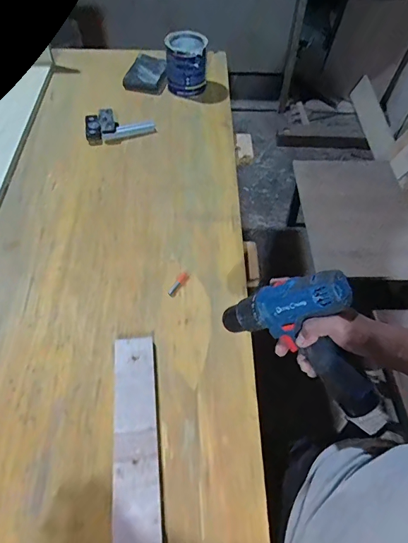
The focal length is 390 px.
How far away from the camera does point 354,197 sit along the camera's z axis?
1440 millimetres

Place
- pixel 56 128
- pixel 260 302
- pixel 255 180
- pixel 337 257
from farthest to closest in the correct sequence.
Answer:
pixel 255 180
pixel 337 257
pixel 56 128
pixel 260 302

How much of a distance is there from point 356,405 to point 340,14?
235.5cm

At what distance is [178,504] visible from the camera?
0.517 metres

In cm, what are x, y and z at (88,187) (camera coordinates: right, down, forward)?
(-25.5, -18.5, 86.7)

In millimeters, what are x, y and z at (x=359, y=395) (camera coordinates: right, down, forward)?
(184, 147, 464)

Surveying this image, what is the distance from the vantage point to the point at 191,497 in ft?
1.723

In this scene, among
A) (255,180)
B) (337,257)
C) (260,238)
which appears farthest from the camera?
(255,180)

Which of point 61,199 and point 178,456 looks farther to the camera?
point 61,199

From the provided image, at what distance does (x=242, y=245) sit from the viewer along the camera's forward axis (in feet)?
2.606

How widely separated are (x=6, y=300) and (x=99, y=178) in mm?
343

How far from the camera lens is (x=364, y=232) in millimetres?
1394

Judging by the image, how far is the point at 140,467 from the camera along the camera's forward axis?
53.3cm

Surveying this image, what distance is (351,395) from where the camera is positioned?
0.468 meters

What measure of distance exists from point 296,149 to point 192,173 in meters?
1.558

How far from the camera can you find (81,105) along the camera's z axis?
1.057 m

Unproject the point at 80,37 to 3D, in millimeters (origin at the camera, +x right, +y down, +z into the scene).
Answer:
(-705, -1333, 2237)

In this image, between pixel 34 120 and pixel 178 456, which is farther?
pixel 34 120

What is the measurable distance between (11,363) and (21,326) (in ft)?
0.215

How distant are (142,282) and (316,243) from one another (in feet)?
2.713

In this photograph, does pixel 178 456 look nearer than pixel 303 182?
Yes

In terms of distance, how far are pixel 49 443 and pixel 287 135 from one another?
6.775 feet

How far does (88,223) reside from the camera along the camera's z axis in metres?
0.806
